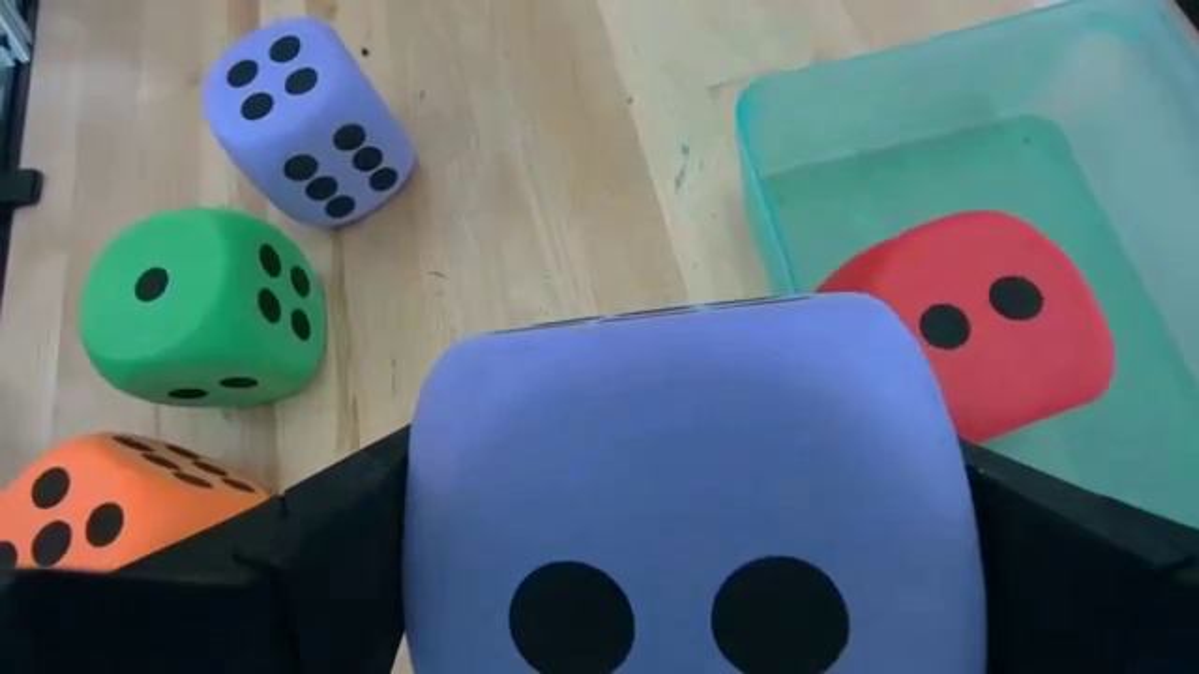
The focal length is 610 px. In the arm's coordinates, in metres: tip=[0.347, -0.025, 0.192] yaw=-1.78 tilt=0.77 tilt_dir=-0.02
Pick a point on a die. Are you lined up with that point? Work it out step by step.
Die: at (690, 487)
Going straight down, the gripper lands at: (659, 444)
Offset right in the image ≈ 0.007 m
Offset up in the image ≈ -0.013 m
Image right, in the arm's axes = (cos(yaw), sin(yaw)) = (cos(-1.78), sin(-1.78)) = (-0.208, -0.978)
Image up, in the arm's axes = (-sin(yaw), cos(yaw)) = (0.978, -0.208)
Move = offset right · image right + offset up · image up = 0.007 · (-0.208, -0.978) + (-0.013) · (0.978, -0.208) = (-0.014, -0.004) m
Goal = tip + move = (0.347, -0.025) + (-0.014, -0.004) = (0.333, -0.029) m
Length of the move = √((-0.014)² + (-0.004)²) = 0.015 m
Lined up (within 0.02 m)? 0.015 < 0.02, so yes
